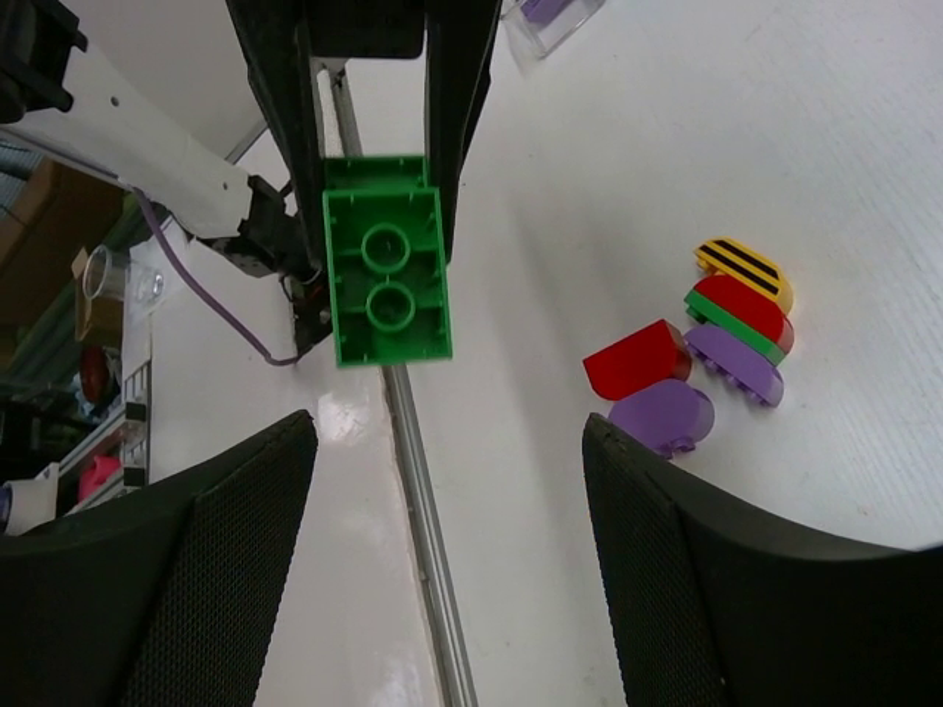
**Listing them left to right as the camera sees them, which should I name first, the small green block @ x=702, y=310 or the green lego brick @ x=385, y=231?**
the green lego brick

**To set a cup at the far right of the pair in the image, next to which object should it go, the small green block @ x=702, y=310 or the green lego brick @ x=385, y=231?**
the small green block

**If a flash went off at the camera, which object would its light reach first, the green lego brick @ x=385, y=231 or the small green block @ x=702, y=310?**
the green lego brick

